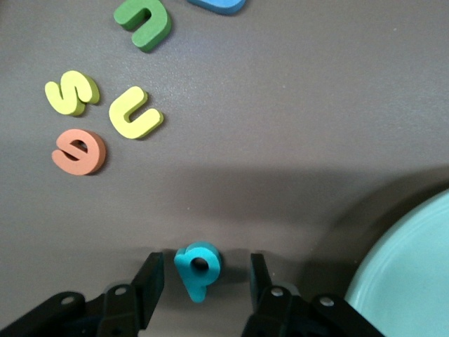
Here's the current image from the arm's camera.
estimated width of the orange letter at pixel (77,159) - 2.6 centimeters
